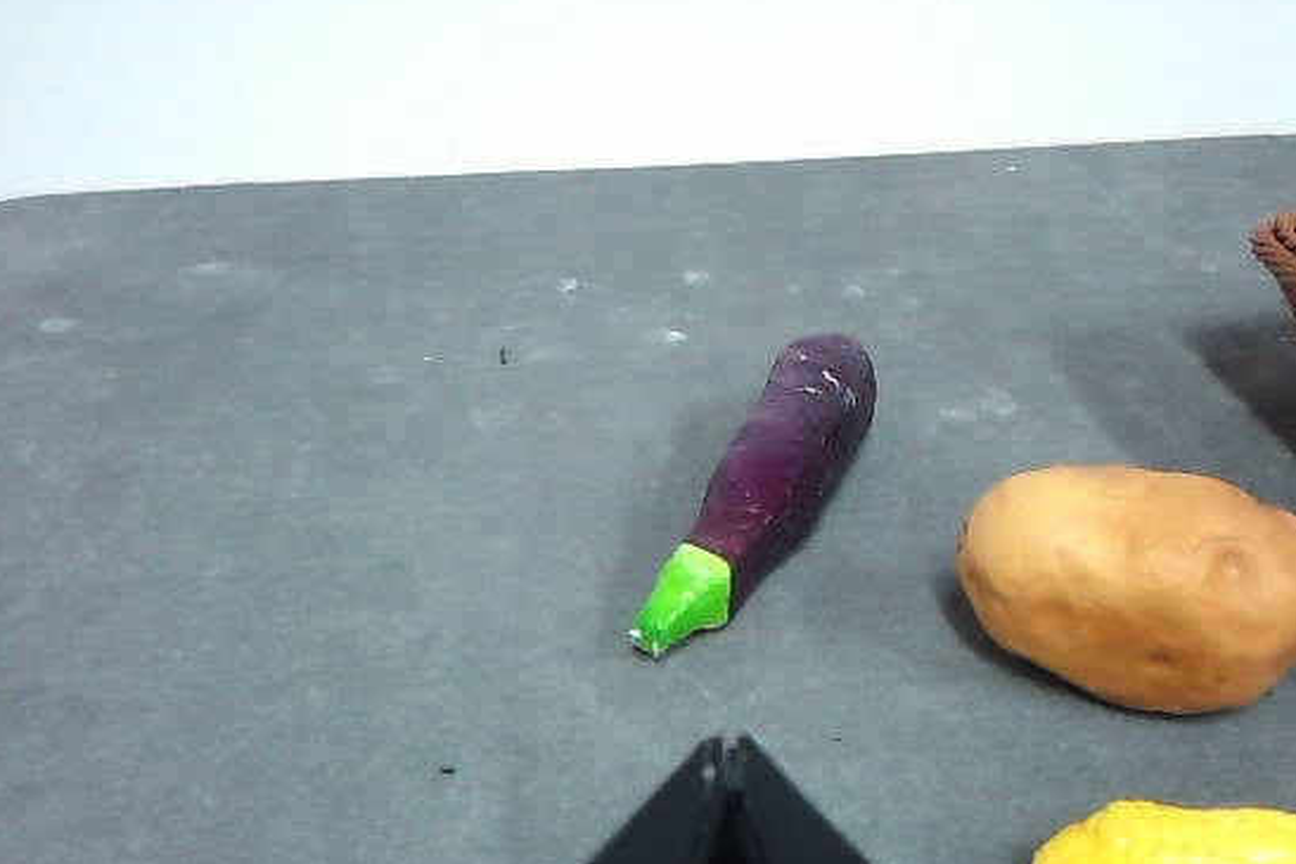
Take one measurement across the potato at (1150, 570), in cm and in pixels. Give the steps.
Physical span ≈ 6.2 cm
Edges: (1090, 691), (1198, 475)
Apparent span = √((1198 - 1090)² + (691 - 475)²) = 241 px
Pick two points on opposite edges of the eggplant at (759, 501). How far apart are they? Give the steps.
Physical span ≈ 3.7 cm
Edges: (711, 475), (809, 529)
Apparent span = √((809 - 711)² + (529 - 475)²) = 112 px
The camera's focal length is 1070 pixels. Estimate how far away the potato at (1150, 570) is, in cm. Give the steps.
Depth = focal length × physical span / apparent span = 1070 × 6.2 / 241 = 27.5 cm
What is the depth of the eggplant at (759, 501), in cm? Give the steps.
Depth = focal length × physical span / apparent span = 1070 × 3.7 / 112 = 35.3 cm
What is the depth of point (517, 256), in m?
0.574
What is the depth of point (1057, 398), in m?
0.436
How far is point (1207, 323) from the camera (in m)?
0.495
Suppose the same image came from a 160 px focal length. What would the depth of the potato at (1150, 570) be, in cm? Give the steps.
Depth = focal length × physical span / apparent span = 160 × 6.2 / 241 = 4.1 cm
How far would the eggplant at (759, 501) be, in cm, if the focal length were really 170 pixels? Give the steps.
Depth = focal length × physical span / apparent span = 170 × 3.7 / 112 = 5.6 cm
